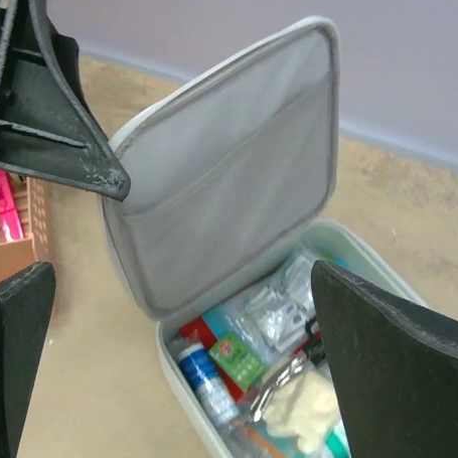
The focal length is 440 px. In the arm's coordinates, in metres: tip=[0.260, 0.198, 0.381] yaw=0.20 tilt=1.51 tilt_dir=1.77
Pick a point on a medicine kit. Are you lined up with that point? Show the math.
Medicine kit: at (218, 236)
Spot straight below the gripper: (192, 444)
Gap right in the picture ~ 0.027 m
Gap up in the picture ~ 0.147 m
Picture right, in the arm's axes = (cos(yaw), sin(yaw)) = (cos(0.20), sin(0.20)) = (0.980, 0.199)
Picture up, in the arm's axes = (-sin(yaw), cos(yaw)) = (-0.199, 0.980)
Move = gap right * picture right + gap up * picture up = 0.027 * (0.980, 0.199) + 0.147 * (-0.199, 0.980) = (-0.003, 0.149) m
Goal = tip + move = (0.260, 0.198) + (-0.003, 0.149) = (0.257, 0.347) m
Length of the move = sqrt((-0.003)**2 + 0.149**2) = 0.149 m
Lined up (within 0.02 m)? 0.149 >= 0.02, so no
